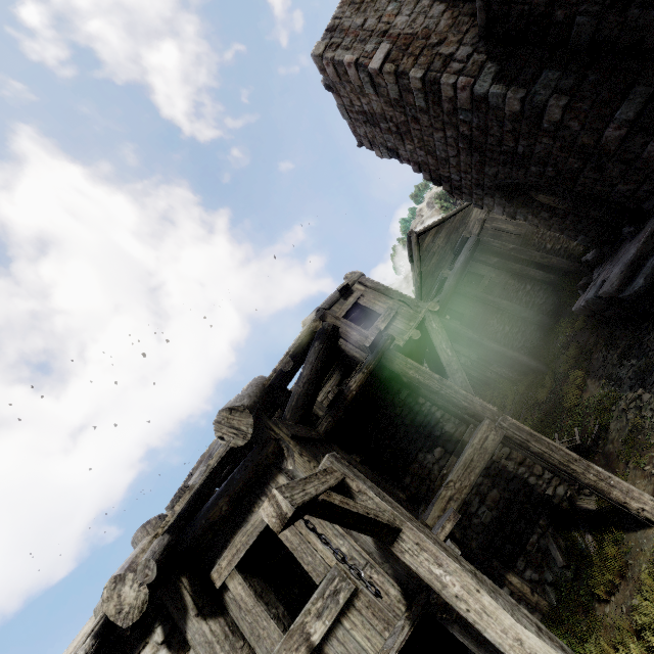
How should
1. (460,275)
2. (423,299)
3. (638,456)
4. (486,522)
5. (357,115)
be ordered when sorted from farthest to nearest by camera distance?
(423,299), (460,275), (357,115), (486,522), (638,456)

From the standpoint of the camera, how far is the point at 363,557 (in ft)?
13.2

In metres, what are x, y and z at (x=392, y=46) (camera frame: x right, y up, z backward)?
(1.72, 7.32, -8.54)

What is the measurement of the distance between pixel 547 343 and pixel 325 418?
1328 cm

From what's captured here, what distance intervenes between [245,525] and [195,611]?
1076 mm

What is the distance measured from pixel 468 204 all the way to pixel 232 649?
20911mm

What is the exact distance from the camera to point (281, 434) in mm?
4961

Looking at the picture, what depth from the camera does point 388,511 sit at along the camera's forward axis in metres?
2.98

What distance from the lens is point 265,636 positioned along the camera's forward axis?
4.01 metres

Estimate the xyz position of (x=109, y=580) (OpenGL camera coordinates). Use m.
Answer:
(-2.56, -2.99, -3.85)

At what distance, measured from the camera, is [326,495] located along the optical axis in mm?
2580

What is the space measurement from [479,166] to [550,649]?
11.3 m

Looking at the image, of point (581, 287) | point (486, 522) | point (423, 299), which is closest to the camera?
point (486, 522)

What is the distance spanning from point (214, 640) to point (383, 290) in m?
8.77

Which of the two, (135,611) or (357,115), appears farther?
(357,115)

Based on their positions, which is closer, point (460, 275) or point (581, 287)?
point (581, 287)

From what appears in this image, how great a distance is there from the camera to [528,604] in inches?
271

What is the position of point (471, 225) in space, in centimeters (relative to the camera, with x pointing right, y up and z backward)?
(826, 581, -1869)

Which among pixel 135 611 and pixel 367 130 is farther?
pixel 367 130

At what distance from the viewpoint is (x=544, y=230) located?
1725cm

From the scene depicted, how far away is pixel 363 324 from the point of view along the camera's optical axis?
14.0m

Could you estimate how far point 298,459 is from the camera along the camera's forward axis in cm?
466

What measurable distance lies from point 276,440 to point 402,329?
242 inches
